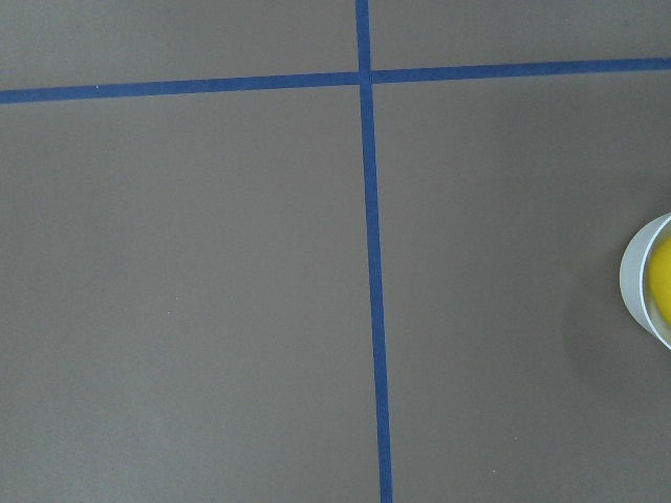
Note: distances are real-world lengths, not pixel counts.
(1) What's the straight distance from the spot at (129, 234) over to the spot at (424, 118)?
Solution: About 24.9 cm.
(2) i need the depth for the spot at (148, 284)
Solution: About 38.7 cm.
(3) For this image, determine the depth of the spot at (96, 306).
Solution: About 38.8 cm.
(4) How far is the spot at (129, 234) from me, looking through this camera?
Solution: About 38.5 cm.
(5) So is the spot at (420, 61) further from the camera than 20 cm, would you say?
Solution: Yes.
